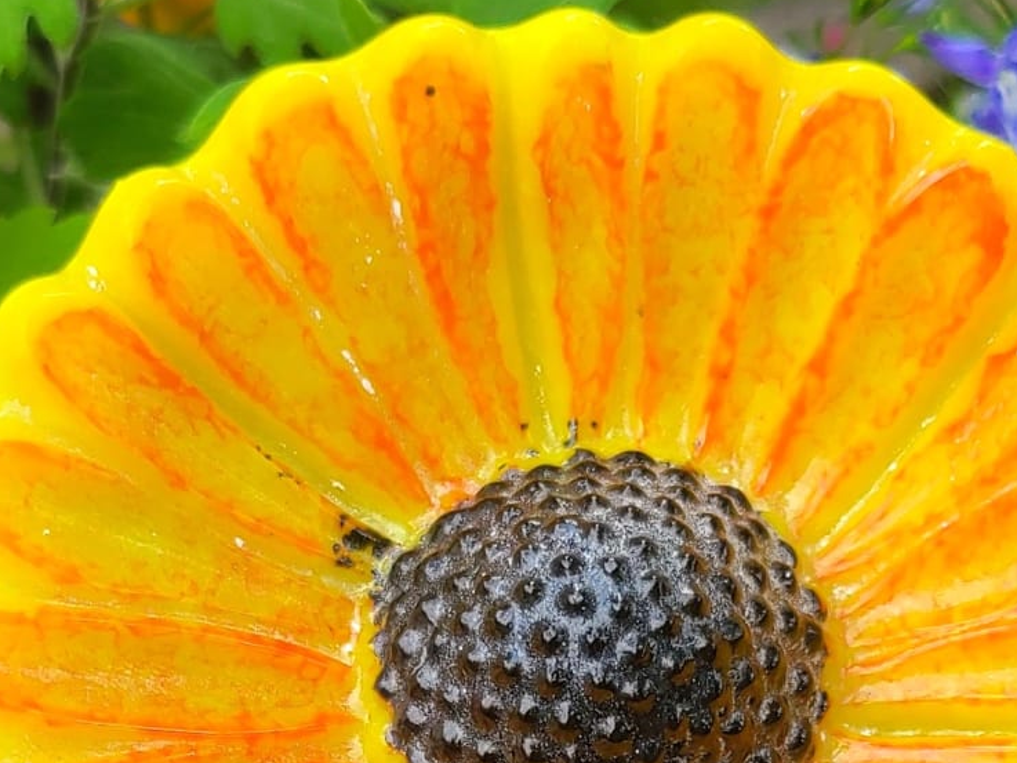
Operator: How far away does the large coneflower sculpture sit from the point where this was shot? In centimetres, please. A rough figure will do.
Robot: 16
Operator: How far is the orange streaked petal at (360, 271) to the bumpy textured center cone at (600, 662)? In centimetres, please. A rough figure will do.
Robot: 4
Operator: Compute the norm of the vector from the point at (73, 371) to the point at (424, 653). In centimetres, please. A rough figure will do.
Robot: 3
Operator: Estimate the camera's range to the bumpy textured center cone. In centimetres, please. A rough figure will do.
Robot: 16
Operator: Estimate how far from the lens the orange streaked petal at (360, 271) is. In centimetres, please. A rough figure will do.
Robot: 18
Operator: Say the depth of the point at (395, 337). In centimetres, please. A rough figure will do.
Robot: 18
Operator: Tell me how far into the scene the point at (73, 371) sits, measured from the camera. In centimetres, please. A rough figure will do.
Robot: 17
